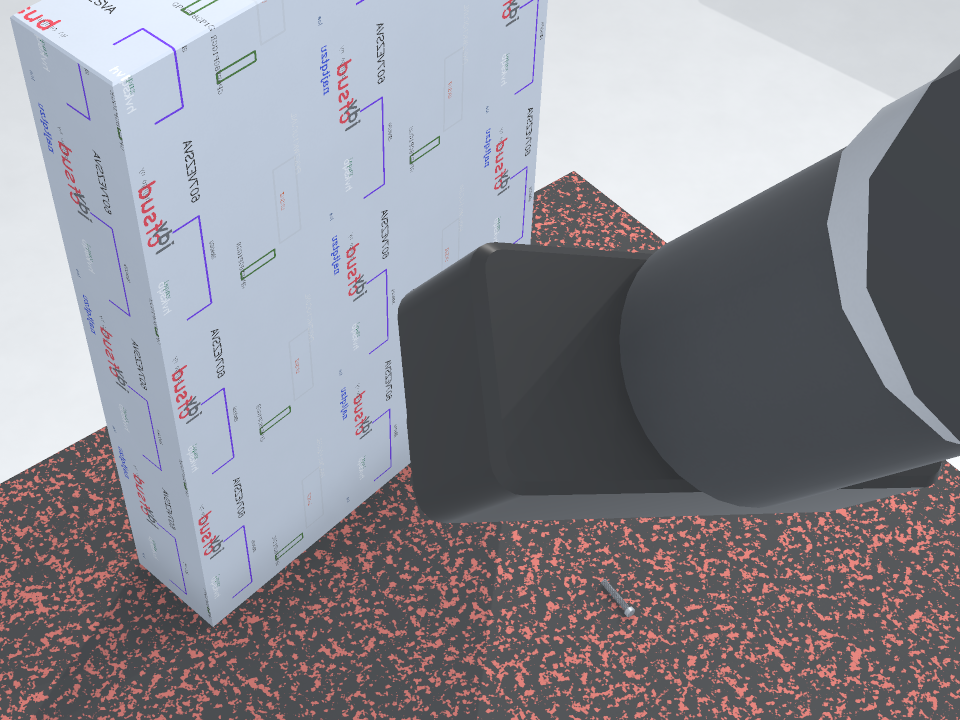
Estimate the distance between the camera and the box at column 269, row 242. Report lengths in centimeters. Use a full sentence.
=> The box at column 269, row 242 lies at roughly 55.6 centimeters from the camera.
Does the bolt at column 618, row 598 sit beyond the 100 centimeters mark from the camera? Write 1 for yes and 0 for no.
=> 0
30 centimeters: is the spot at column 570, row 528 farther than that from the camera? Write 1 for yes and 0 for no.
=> 1
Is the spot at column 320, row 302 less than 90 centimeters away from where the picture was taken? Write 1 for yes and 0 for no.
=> 1
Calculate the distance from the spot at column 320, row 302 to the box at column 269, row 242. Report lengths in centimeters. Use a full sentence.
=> The box at column 269, row 242 lies at a distance from the spot at column 320, row 302 of about 5.3 centimeters.
